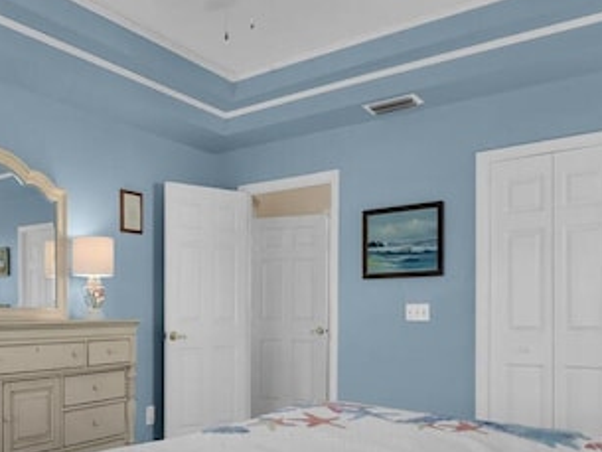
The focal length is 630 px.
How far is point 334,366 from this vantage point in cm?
451

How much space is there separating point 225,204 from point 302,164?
65 centimetres

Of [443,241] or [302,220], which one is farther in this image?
[302,220]

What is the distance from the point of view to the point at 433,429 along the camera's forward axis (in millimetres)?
2224

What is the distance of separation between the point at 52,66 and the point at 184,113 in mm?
1124

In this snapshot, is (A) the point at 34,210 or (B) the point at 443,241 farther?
(B) the point at 443,241

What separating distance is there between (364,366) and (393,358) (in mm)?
217

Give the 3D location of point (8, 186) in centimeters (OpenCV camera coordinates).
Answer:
(-167, -24, 340)

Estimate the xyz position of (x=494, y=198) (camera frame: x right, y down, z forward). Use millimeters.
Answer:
(1127, -137, 4183)

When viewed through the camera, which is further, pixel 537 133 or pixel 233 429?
pixel 537 133

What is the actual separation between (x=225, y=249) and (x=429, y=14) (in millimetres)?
2096

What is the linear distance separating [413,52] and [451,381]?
6.55ft

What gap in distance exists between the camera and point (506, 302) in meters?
4.07

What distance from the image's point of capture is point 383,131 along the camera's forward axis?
4572 mm

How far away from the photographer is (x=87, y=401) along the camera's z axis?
323 cm

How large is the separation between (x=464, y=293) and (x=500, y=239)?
0.38 meters

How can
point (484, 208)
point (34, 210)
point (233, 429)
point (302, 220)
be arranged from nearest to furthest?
point (233, 429) → point (34, 210) → point (484, 208) → point (302, 220)

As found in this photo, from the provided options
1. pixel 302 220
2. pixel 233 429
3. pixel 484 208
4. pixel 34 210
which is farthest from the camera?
pixel 302 220

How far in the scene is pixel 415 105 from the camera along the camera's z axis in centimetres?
429

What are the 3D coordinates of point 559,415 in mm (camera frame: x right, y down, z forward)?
(1450, 1110, 3861)

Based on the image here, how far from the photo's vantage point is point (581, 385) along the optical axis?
12.6 feet

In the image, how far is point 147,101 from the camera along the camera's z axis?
13.3 ft

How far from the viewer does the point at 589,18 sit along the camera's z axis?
3.59 metres
